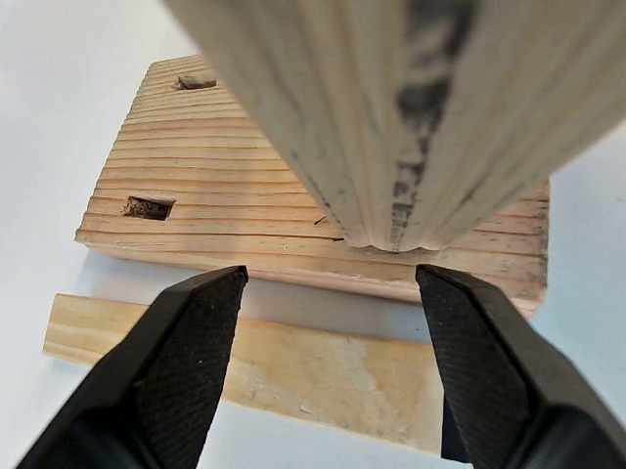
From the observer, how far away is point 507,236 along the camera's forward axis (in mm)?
98

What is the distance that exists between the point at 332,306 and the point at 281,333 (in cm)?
2.6

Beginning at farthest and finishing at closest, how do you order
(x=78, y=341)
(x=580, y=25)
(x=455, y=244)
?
(x=78, y=341) > (x=455, y=244) > (x=580, y=25)

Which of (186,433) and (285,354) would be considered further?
(285,354)

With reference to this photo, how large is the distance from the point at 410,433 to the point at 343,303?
55 millimetres

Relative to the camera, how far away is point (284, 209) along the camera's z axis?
130mm

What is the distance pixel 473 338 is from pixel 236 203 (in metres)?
0.113

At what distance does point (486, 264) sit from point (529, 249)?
0.015 m

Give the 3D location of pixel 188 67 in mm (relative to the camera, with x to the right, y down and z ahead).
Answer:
(-84, -116, 186)

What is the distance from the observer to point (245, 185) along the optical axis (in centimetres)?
14.2

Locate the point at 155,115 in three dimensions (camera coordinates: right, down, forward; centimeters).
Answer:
(-10.1, -8.3, 18.0)

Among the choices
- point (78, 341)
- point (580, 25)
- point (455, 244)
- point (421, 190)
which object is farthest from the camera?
point (78, 341)

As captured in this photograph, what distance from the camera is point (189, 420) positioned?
6.6 centimetres

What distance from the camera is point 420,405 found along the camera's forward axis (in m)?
0.106

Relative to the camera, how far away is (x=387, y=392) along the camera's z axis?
11.1 cm

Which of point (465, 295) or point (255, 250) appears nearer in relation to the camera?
point (465, 295)

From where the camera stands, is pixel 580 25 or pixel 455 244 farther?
pixel 455 244

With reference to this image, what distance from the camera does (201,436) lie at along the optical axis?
0.236ft

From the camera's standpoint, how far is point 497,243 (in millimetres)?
98

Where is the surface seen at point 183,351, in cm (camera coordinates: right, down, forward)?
(-3.0, 2.1, 6.4)

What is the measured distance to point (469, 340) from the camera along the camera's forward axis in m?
0.067

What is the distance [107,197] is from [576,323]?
9.10 inches
